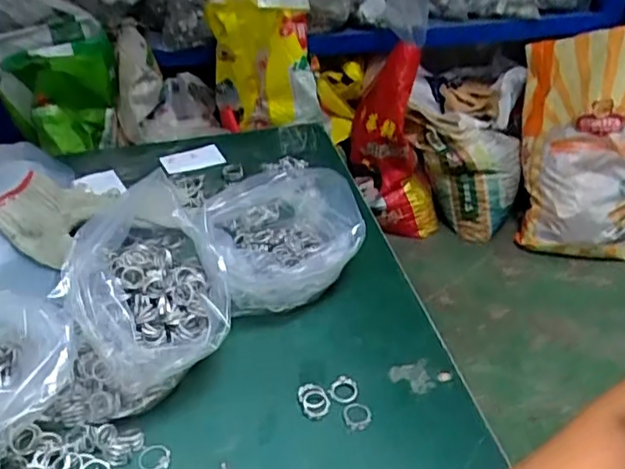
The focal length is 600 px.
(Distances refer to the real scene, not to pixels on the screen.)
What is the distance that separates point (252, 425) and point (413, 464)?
0.379 feet

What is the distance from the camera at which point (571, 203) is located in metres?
1.758

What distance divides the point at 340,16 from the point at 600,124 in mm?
794

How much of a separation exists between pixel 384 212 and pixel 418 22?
1.868ft

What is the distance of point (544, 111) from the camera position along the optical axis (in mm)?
1765

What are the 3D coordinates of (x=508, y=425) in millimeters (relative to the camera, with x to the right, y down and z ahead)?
(410, 400, 1275)

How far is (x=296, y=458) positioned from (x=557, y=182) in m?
1.548

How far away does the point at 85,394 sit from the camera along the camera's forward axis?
44.0 cm

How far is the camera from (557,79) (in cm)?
176.1

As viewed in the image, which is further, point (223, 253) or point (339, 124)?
point (339, 124)

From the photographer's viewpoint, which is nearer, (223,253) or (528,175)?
(223,253)

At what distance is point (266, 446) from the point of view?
0.420 metres

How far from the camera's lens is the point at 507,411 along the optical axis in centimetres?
130.2

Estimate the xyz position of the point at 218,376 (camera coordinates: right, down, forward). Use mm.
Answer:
(-74, 112, 468)

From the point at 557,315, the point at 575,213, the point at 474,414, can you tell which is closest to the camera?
the point at 474,414

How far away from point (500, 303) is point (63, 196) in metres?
1.304

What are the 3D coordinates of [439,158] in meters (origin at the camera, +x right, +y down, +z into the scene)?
(0.389, -0.234, 1.858)

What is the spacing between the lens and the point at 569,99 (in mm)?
1727

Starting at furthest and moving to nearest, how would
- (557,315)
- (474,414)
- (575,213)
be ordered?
(575,213), (557,315), (474,414)

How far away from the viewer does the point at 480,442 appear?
0.422 m

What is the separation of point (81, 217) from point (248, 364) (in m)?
0.236

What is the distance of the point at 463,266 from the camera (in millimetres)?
1791

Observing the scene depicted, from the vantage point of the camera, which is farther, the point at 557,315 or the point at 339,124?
the point at 339,124
